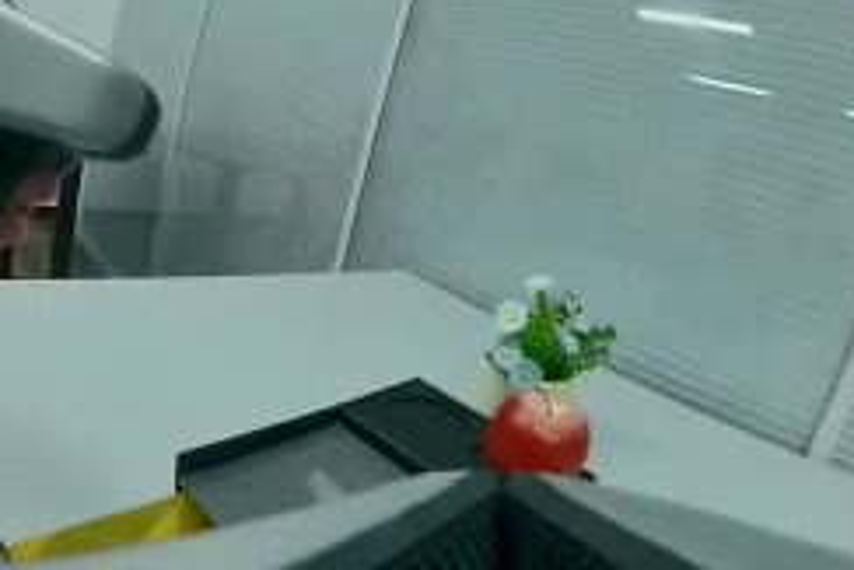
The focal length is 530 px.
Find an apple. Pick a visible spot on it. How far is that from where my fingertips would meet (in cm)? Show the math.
Where the fingertips would meet: at (476, 463), depth ≈ 10.7 cm
Apple: at (540, 431), depth ≈ 36.0 cm
Ahead = object depth − fingertip depth = 36.0 − 10.7 = 25.3 cm
Right of the fingertips ≈ 2.9 cm
Down from the fingertips ≈ 10.1 cm
Total distance = √(ahead² + right² + down²) = √(25.3² + 2.9² + 10.1²) = 27.4 cm
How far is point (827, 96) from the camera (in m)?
0.768
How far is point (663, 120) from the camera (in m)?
0.913
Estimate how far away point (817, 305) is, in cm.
76.4
